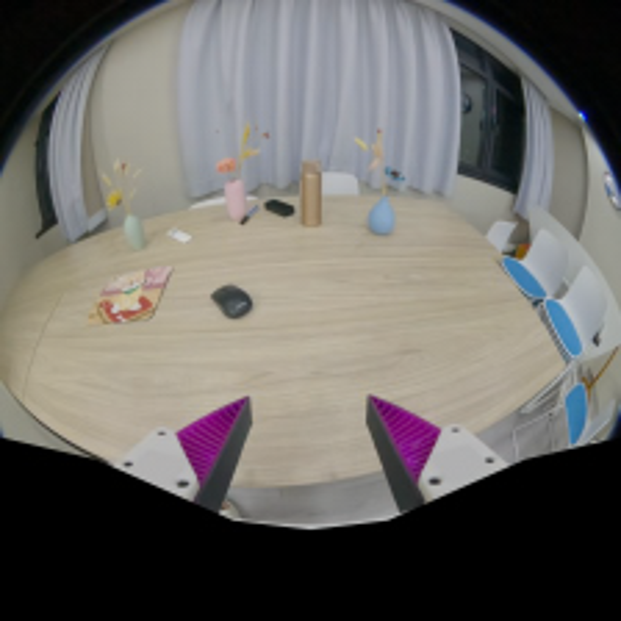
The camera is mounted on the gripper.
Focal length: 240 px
1. camera distance: the round light wooden table at (334, 347) less than the brown cylinder at (311, 198)?
yes
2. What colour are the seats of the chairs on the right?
The chair seats on the right are blue.
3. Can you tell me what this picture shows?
A gripper with two purple-lined fingers reaches over a light wooden table holding vases of flowers and a few small items, with curtains and chairs around the room.
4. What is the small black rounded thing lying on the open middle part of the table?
It is a computer mouse.
